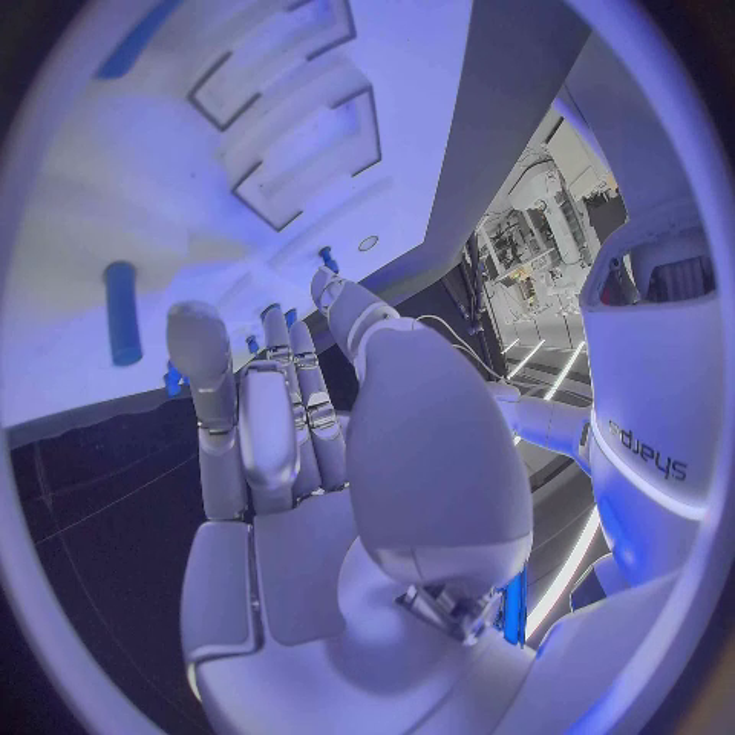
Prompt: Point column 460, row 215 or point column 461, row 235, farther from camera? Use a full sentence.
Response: Of the two, point column 460, row 215 and point column 461, row 235, the farther is point column 461, row 235.

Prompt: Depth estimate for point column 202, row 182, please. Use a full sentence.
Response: The distance between the lens and point column 202, row 182 is 66 millimetres.

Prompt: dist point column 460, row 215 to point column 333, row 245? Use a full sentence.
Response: The real-world distance between point column 460, row 215 and point column 333, row 245 is approximately 216 millimetres.

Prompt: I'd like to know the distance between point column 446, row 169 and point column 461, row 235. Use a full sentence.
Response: A straight line from point column 446, row 169 to point column 461, row 235 would be 240 millimetres long.

